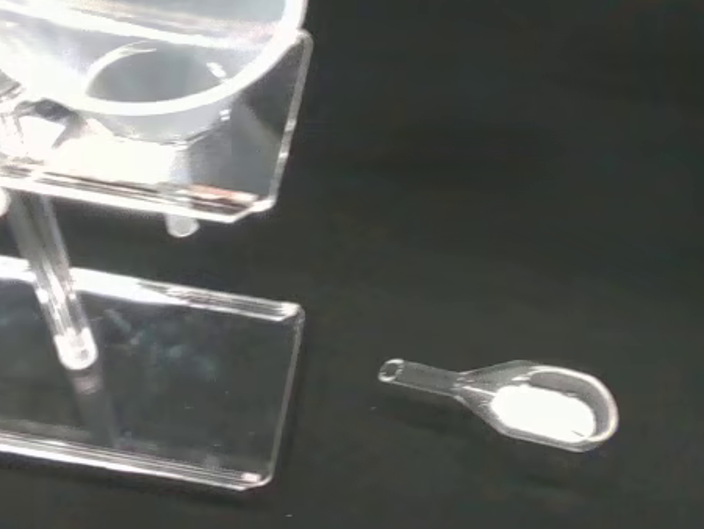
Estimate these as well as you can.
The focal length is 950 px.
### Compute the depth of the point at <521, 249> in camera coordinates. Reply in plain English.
The image puts the point at <521, 249> at a depth of 50.4 centimetres.

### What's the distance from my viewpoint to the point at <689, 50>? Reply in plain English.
The distance between the lens and the point at <689, 50> is 60.5 centimetres.

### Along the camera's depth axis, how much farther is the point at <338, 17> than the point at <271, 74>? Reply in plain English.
With the point at <271, 74> set to zero depth, the point at <338, 17> sits at 30.1 centimetres.

